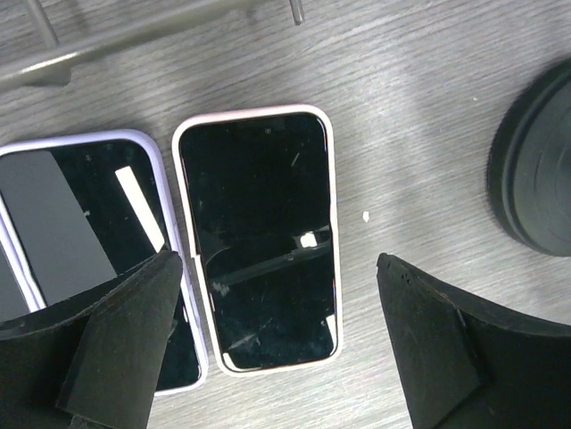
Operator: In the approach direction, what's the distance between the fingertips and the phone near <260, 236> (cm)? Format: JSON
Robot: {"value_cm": 2.5}
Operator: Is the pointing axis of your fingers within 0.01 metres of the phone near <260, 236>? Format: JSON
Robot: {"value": false}
